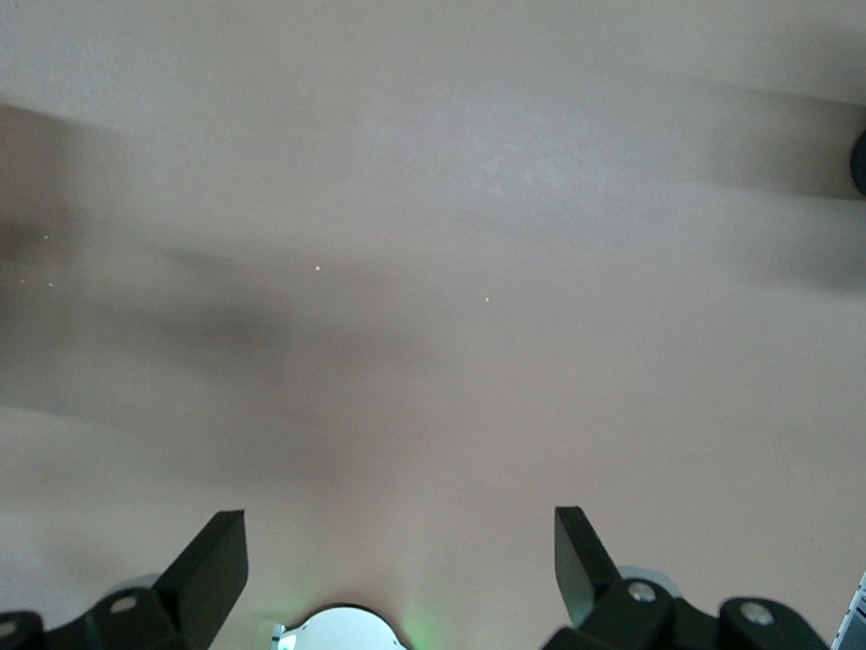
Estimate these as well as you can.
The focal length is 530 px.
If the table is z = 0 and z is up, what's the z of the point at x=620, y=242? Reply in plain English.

The point at x=620, y=242 is 0.0 inches above the table.

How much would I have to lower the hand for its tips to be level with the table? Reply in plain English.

The tool tip's height over the table is 18.0 inches.

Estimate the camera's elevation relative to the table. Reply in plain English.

The camera is 23.7 inches above the table.

